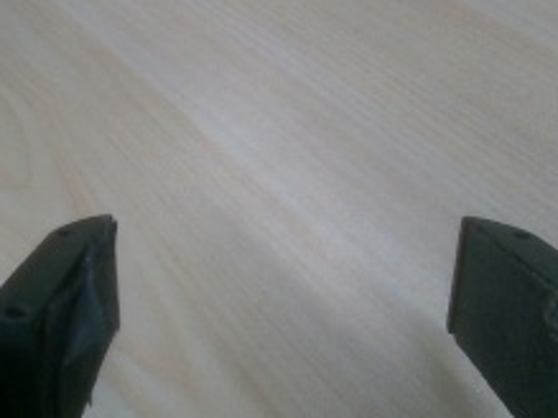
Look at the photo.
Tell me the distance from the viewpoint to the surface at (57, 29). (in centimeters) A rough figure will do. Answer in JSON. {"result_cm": 18}
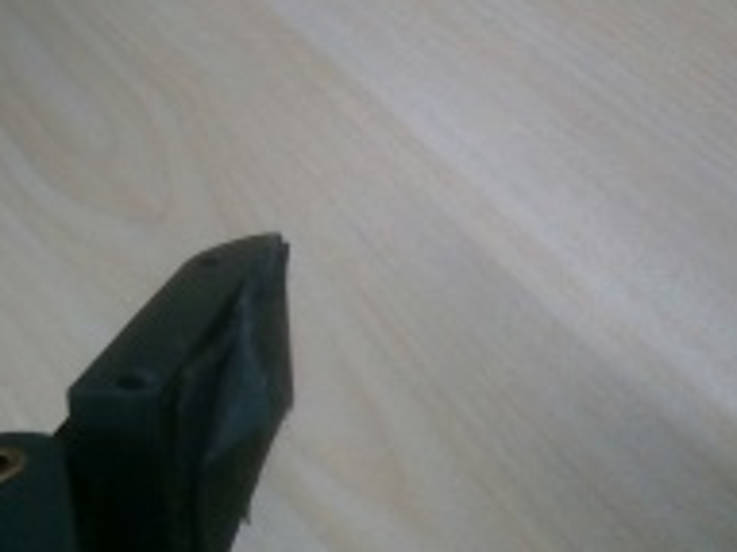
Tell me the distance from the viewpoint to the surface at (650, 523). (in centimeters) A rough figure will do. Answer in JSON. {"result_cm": 12}
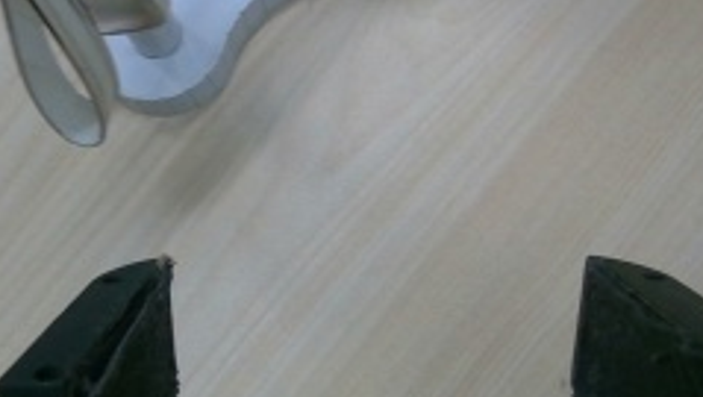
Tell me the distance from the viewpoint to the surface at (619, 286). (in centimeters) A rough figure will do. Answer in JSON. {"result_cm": 9}
